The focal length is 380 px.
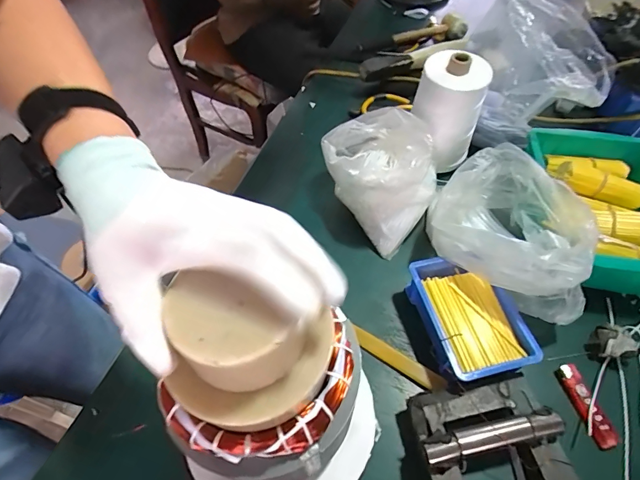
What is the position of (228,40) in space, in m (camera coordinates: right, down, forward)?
(-0.310, -0.681, 1.282)

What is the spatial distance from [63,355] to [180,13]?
1.337 metres

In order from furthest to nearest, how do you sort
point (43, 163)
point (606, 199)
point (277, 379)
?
point (606, 199), point (43, 163), point (277, 379)

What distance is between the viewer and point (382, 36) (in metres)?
0.902

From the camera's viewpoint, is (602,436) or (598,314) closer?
(602,436)

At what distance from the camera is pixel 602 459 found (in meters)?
0.382

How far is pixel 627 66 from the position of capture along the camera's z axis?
1.942 feet

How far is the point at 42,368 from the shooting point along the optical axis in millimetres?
526

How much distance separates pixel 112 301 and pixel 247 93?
1.234 metres

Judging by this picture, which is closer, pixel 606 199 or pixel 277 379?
pixel 277 379

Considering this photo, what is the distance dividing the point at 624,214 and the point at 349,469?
18.33 inches

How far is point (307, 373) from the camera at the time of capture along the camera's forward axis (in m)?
0.232

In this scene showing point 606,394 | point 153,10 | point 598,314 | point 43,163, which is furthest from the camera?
point 153,10

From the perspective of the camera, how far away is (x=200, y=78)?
141.7cm

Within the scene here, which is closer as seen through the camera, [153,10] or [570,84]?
[570,84]

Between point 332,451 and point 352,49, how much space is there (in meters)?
0.808

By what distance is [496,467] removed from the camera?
14.86 inches

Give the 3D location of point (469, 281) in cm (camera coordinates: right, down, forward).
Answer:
(18.2, 5.1, 45.7)

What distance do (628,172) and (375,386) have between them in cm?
47.8

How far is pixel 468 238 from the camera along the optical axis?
1.455 ft

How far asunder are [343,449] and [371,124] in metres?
0.427

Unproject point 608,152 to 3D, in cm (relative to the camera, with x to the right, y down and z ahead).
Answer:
(42.8, -12.9, 55.8)

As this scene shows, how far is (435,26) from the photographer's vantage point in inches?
34.31
